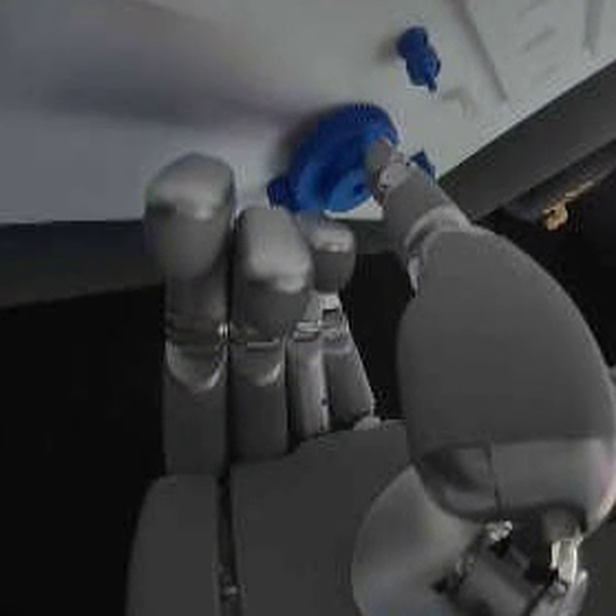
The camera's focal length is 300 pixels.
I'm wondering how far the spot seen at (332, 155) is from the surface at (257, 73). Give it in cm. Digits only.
5.1

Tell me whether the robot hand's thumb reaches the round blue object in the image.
Yes, it appears to.

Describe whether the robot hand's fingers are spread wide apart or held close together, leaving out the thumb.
The fingers are held close together, side by side.

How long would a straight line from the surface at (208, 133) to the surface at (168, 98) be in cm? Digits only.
2.4

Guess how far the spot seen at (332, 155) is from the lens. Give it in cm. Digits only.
13.2

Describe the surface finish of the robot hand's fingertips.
The fingertips are smooth and grey with a slight sheen.

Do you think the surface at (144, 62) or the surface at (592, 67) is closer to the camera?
surface at (144, 62)

